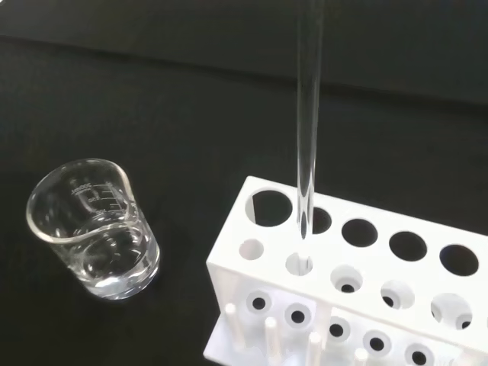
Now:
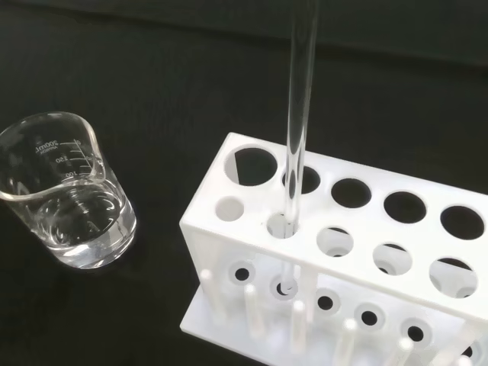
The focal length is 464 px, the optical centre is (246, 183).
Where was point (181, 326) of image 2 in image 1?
[204, 353]
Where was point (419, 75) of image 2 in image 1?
[419, 112]
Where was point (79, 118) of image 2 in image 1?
[114, 165]
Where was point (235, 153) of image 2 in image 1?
[254, 195]
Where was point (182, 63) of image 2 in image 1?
[197, 101]
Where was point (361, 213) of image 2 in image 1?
[368, 252]
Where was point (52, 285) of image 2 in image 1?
[83, 314]
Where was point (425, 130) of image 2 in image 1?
[425, 165]
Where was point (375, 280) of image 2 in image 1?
[383, 316]
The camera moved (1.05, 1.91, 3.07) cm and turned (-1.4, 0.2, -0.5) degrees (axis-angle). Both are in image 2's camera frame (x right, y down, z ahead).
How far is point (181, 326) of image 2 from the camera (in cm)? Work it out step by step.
In image 1: (204, 353)
Lens distortion: small
Without the rotation = (204, 353) rotated by (1.4, -0.2, 0.5) degrees = (201, 340)
Parallax in x = 201 − 181 = 20 px
Pixels from centre = 201 − 246 = -45 px
Depth = (focal length × move right − pixels from centre × move ahead) / parallax = (464 × 1.05 − (-45) × 3.07) / 20 = (487.2 − (-138.15)) / 20 = 625.35 / 20 = 31.3 cm
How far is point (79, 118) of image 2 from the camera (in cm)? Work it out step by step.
In image 1: (114, 165)
Lens distortion: small
Without the rotation = (114, 165) rotated by (1.4, -0.2, 0.5) degrees = (112, 152)
Parallax in y = 152 − 118 = 34 px
Pixels from centre = 152 − 183 = -31 px
Depth = (focal length × move down − pixels from centre × move ahead) / parallax = (464 × 1.91 − (-31) × 3.07) / 34 = (886.24 − (-95.17)) / 34 = 981.41 / 34 = 28.9 cm
